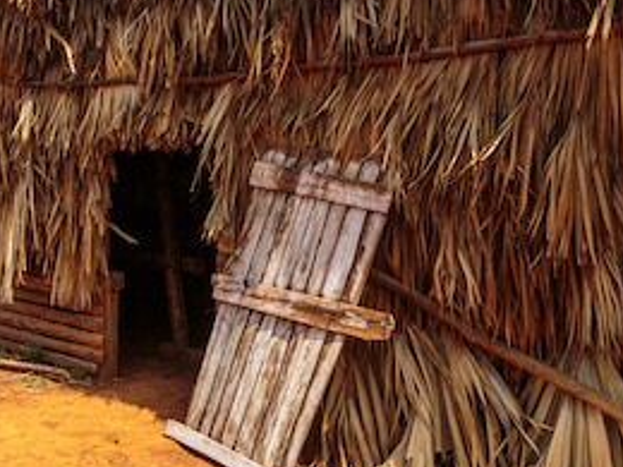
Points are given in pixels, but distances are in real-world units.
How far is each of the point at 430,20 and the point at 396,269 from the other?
1.29 meters

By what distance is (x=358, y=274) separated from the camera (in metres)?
4.58

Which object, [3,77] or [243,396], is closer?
[243,396]

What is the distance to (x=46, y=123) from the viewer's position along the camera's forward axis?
5.34 metres

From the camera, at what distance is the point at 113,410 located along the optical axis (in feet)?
17.0

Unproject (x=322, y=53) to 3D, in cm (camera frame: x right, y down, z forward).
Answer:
(5, -98, 479)

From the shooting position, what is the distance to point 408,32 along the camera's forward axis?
4.64 m

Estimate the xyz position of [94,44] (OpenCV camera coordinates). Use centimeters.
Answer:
(-135, -118, 526)

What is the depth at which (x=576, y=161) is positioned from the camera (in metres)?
4.25

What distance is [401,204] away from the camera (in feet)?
15.1

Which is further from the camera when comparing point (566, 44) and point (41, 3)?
point (41, 3)

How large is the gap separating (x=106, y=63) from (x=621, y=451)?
135 inches

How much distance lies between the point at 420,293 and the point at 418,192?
1.68 feet

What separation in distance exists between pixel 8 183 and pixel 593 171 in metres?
3.48

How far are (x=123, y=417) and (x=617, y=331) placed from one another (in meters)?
2.67

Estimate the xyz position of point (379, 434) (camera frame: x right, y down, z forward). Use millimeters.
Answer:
(325, 1016, 4601)

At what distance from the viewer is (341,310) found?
14.9ft

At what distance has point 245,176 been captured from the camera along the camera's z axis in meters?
4.98

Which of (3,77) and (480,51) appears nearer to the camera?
(480,51)

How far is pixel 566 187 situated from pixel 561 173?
7 cm

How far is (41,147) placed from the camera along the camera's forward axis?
5.38 m
